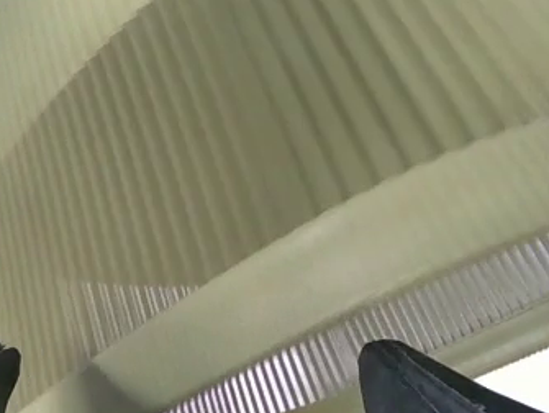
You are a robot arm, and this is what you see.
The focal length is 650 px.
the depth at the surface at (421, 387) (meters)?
0.112 meters

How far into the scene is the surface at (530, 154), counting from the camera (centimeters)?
12.4 centimeters

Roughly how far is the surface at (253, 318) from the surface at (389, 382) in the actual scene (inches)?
1.2 inches

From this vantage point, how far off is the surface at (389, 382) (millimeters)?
130 millimeters

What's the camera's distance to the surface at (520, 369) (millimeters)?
329 millimeters

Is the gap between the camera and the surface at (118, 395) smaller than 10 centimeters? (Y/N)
N

